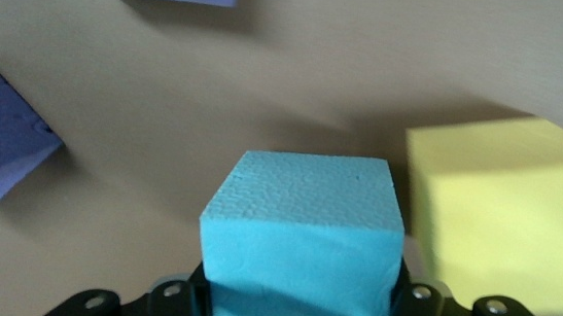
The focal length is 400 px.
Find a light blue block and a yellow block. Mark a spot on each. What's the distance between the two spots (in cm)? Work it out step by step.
Light blue block: pixel (303, 233), depth ≈ 11.7 cm
Yellow block: pixel (518, 202), depth ≈ 13.8 cm
Offset in the image plane ≈ 7.3 cm
Depth offset = 13.8 - 11.7 = 2.1 cm
Total distance = √(offset in the image plane² + depth offset²) = √(7.3² + 2.1²) = 7.6 cm
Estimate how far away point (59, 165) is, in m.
0.205
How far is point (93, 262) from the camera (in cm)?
21.9
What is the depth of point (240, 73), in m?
0.190
